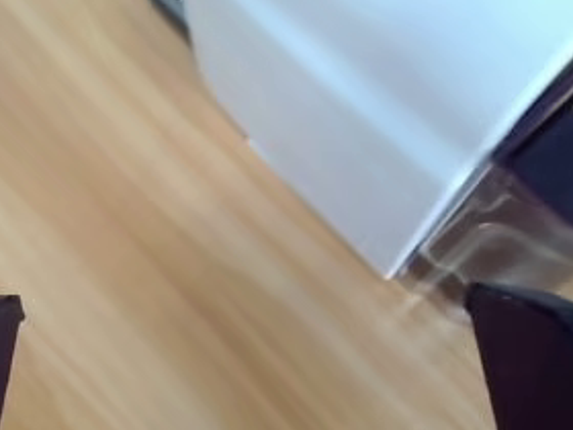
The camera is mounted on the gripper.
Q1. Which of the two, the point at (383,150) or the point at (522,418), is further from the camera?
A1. point at (383,150)

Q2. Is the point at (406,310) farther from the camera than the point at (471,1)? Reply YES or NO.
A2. YES

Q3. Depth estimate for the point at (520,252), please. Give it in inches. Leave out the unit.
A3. 9.5

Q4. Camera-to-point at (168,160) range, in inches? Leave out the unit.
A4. 15.7

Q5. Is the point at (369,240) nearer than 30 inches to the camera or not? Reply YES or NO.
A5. YES

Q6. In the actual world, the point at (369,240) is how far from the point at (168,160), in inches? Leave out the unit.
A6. 5.6

